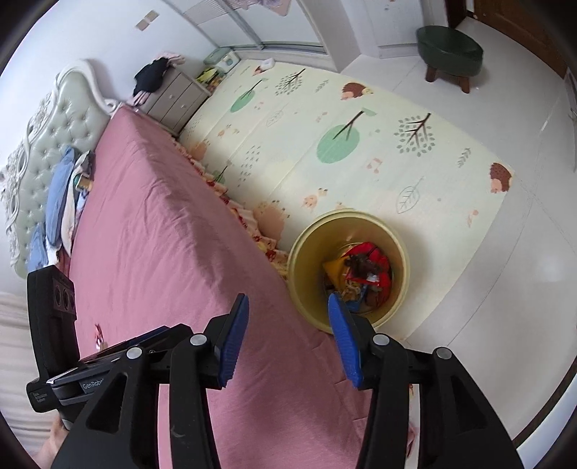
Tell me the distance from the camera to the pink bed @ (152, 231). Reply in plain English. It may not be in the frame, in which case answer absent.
I'd estimate 0.415 m.

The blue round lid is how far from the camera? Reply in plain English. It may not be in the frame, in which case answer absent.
absent

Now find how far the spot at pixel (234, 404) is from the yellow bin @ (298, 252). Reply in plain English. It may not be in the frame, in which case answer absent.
The distance is about 0.360 m.

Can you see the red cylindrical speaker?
No.

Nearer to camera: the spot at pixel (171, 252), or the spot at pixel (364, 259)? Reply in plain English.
The spot at pixel (171, 252), it seems.

